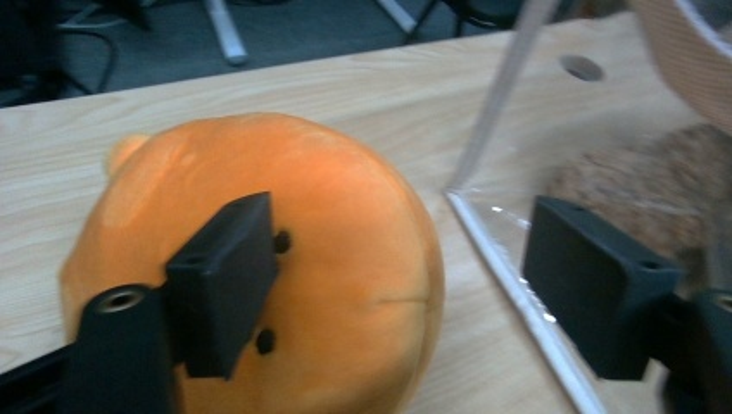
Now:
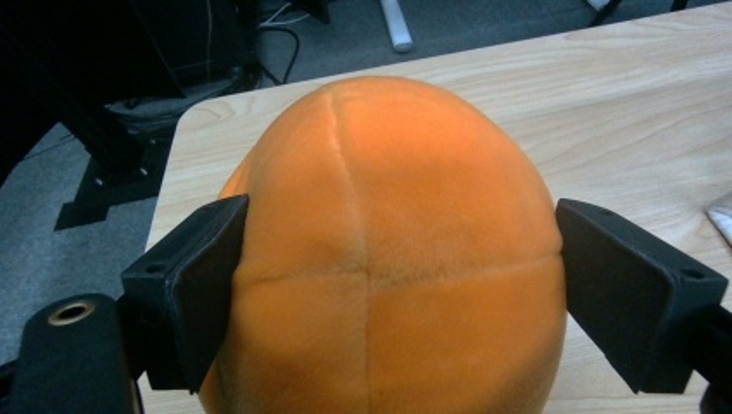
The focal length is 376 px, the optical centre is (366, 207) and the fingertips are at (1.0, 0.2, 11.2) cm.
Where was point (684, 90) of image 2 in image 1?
[434, 102]
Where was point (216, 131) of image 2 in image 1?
out of view
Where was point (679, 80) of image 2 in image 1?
[431, 94]
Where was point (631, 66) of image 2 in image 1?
[400, 83]
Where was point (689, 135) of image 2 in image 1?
[436, 136]
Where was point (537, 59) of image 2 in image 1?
[329, 76]
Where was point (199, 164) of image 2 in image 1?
out of view
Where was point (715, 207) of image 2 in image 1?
[449, 190]
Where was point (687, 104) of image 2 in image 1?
[436, 113]
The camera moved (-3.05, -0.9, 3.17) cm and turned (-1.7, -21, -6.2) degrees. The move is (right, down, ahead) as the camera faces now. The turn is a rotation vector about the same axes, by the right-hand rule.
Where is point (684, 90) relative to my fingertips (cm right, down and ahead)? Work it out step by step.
Same point in image 1: (434, 102)
Lens distortion: small
Without the rotation = (434, 102) rotated by (1.7, 21, 6.2) degrees = (610, 90)
Shift in x = 610 − 684 = -74 px
Pixels from centre = 610 − 366 = 244 px
Depth = (focal length × move right − pixels from centre × move ahead) ÷ shift = (376 × (-3.05) − 244 × 3.17) ÷ (-74) = (-1146.8 − 773.48) ÷ (-74) = -1920.28 ÷ (-74) = 25.9 cm
Right of the camera ≈ 22.2 cm
Down from the camera ≈ -8.2 cm
Offset = (right, down, depth) − fingertips = (22.2, -8.2, 25.9) − (1.0, 0.2, 11.2) = (21.2, -8.4, 14.7) cm
If I closed now, would that point be between the fingertips? no
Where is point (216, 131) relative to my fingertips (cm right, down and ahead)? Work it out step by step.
Same point in image 1: out of view, so can't triangulate
Estimated depth ≈ 28.6 cm
Right of the camera = (x − centre x) × depth ÷ focal length = (216 − 366) × 28.6 ÷ 376 = -11.4 cm
Down from the camera = (y − centre y) × depth ÷ focal length = (131 − 207) × 28.6 ÷ 376 = -5.8 cm
Offset = (right, down, depth) − fingertips = (-11.4, -5.8, 28.6) − (1.0, 0.2, 11.2) = (-12.4, -6.0, 17.4) cm
If I closed now, would that point be between the fingertips? no
